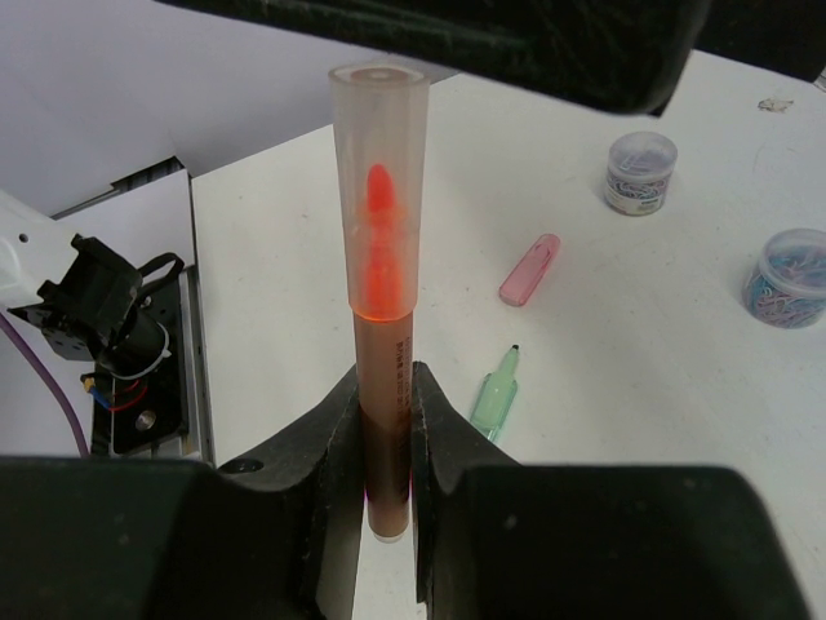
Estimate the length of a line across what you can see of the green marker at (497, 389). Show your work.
Physical span ≈ 2.6 cm
Edges: (483, 384), (513, 396)
Span in pixels = √((513 - 483)² + (396 - 384)²) = 32 px
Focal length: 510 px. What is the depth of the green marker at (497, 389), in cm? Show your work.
Depth = focal length × physical span / span in pixels = 510 × 2.6 / 32 = 41.4 cm
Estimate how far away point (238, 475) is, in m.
0.07
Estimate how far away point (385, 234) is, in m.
0.08
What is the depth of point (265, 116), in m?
0.69
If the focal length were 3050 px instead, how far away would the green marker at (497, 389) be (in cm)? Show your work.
Depth = focal length × physical span / span in pixels = 3050 × 2.6 / 32 = 247.8 cm
